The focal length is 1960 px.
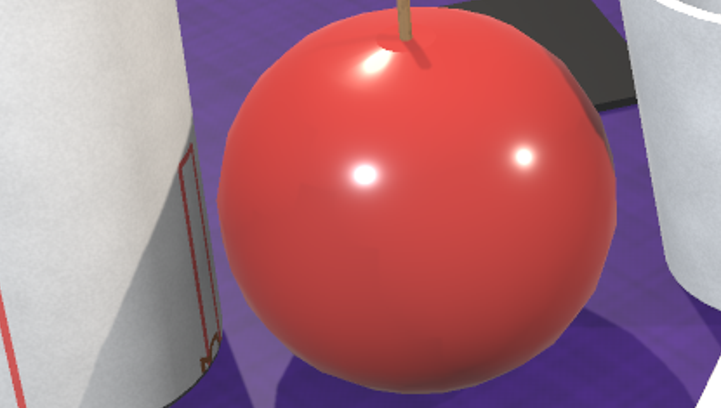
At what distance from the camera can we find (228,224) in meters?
0.386

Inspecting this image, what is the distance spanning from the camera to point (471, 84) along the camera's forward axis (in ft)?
1.211

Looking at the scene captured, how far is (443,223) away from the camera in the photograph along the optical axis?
0.360 meters

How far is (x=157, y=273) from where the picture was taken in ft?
1.271

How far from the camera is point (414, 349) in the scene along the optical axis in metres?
0.372

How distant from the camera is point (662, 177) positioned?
414 mm

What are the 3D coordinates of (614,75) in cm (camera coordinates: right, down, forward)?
(6.6, -3.3, 50.4)

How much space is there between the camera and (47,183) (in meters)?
0.363

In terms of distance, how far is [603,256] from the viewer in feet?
1.267

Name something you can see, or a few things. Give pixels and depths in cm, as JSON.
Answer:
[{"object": "can", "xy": [14, 98], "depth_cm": 35.3}]
